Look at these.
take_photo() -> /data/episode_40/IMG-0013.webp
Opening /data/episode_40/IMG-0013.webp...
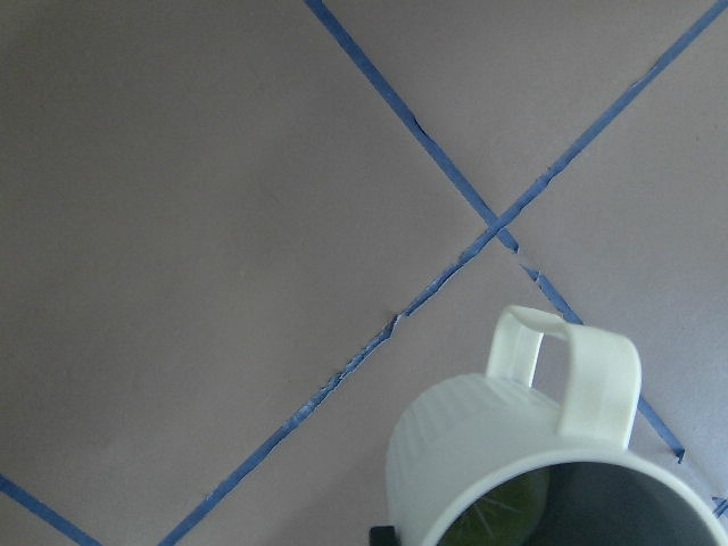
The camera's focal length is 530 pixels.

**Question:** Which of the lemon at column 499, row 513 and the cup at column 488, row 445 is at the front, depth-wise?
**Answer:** the cup

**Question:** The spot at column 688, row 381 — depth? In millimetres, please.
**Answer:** 497 mm

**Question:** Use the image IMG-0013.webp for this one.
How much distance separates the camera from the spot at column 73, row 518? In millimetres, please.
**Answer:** 391 mm

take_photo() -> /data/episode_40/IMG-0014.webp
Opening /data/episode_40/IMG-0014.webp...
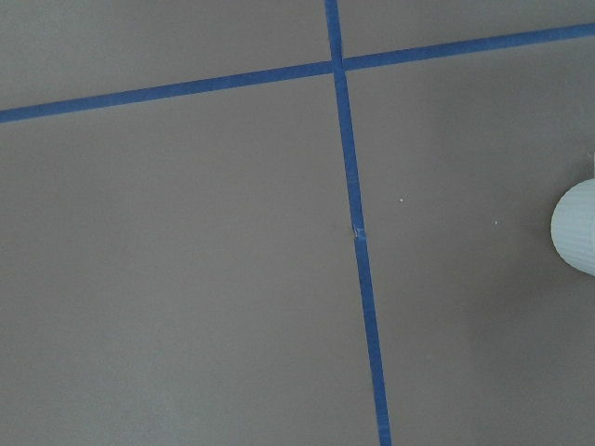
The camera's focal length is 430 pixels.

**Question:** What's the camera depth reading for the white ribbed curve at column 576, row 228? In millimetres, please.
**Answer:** 318 mm

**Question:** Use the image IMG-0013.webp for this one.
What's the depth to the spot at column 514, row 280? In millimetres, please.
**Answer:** 439 mm

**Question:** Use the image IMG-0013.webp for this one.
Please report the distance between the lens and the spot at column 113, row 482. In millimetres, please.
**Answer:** 394 mm

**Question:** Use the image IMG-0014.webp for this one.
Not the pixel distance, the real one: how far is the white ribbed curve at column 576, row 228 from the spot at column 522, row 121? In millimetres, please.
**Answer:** 93 mm

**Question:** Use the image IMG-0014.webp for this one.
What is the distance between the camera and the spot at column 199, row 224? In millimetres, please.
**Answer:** 357 mm

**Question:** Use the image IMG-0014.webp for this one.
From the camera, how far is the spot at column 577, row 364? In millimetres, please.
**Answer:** 356 mm

